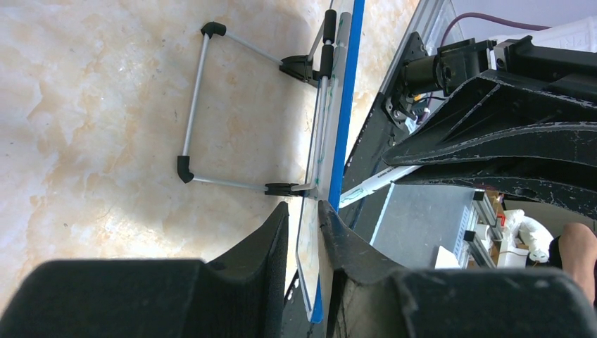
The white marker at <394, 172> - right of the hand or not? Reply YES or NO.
YES
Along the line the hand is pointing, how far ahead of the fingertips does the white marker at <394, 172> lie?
I'd say 45 millimetres.
